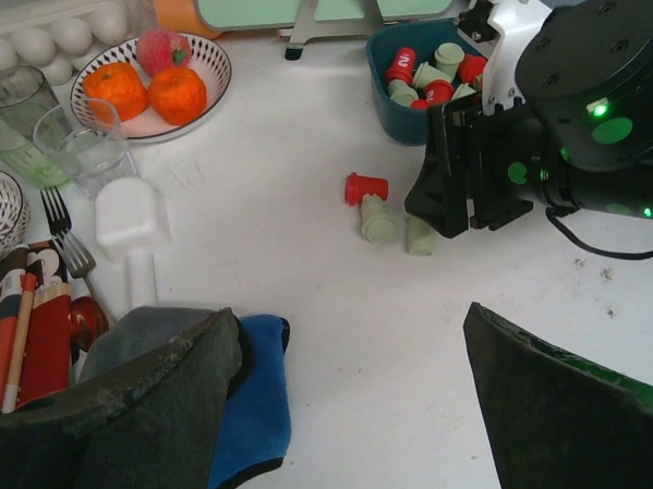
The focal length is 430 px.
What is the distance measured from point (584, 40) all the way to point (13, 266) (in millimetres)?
495

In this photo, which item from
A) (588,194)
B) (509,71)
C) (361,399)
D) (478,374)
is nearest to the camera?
(478,374)

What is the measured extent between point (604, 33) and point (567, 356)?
165 mm

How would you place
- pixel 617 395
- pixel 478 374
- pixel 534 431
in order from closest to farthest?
pixel 617 395, pixel 534 431, pixel 478 374

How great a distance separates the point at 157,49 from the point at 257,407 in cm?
45.8

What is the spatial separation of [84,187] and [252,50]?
0.315 metres

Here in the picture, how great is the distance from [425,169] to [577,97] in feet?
0.515

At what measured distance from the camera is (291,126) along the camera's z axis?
0.542 meters

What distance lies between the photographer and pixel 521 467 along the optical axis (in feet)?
0.335

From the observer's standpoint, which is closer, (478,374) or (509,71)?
(478,374)

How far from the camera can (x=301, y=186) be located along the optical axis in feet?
1.617

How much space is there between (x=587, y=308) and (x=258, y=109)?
442 millimetres

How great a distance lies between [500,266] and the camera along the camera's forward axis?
1.416 ft

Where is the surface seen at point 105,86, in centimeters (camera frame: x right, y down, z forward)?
(-26.4, -18.8, 50.3)

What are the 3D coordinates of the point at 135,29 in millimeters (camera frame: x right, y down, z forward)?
(-261, -294, 579)

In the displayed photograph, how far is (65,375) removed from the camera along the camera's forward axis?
366mm

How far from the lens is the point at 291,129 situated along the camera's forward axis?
541mm

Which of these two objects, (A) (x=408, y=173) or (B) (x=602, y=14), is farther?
(A) (x=408, y=173)

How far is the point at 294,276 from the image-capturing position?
43.4cm

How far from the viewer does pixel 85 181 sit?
1.491 feet

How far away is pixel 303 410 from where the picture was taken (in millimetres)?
368

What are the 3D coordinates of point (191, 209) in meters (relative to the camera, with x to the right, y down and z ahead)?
(-0.154, -0.040, 0.483)

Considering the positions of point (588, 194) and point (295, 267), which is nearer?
point (588, 194)
